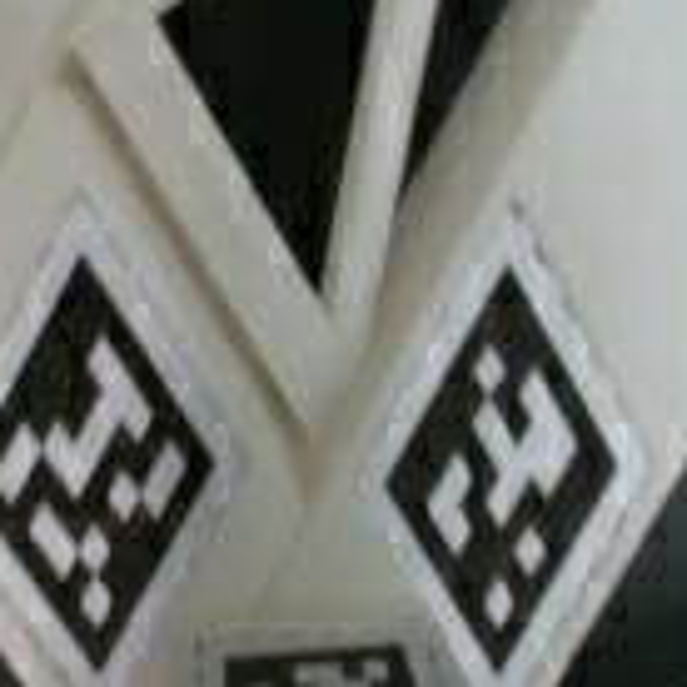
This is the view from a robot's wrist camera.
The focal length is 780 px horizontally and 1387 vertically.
depth of point (326,530) ... 91mm
range to point (2,206) ... 84mm
lens-to-point (331,584) distance ... 89mm
